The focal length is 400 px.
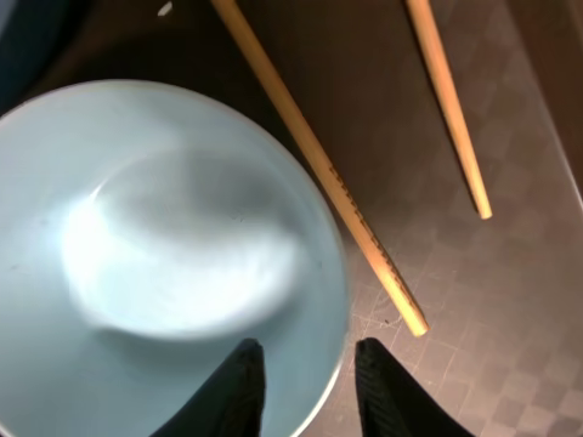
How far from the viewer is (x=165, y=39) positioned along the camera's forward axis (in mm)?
145

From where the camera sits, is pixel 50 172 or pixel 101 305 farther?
pixel 101 305

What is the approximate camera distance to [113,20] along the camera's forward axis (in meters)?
0.146

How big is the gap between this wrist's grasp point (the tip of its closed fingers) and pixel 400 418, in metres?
0.040

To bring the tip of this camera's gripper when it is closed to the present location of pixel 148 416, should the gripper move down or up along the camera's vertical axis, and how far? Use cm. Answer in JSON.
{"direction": "down", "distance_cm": 3.4}

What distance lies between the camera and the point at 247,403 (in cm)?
7.8

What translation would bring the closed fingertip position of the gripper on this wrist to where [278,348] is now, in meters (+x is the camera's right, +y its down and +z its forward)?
(-0.007, 0.009, 0.036)

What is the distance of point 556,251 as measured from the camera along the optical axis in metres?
0.146

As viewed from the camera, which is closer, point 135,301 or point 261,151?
point 261,151

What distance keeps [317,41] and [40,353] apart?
0.469 ft

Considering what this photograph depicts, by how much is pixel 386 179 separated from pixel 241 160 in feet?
0.180

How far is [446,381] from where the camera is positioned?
0.158 meters

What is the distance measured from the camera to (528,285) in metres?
0.149

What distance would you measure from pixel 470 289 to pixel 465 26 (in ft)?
0.318

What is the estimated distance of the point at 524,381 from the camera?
155 mm

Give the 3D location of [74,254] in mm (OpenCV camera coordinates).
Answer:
(-78, 13, 144)

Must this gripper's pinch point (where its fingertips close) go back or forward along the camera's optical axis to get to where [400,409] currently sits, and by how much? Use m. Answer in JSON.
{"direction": "back", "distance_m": 0.036}

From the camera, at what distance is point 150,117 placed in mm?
118

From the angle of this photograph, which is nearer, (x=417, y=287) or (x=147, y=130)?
(x=147, y=130)

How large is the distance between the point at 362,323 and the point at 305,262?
4.5cm

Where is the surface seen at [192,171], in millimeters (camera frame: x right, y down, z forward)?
(-33, -16, 133)

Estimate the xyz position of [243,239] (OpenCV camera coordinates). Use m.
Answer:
(-0.016, 0.007, 0.136)

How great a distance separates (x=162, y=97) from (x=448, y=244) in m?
0.112

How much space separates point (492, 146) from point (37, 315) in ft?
0.560

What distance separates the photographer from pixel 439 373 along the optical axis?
158 mm
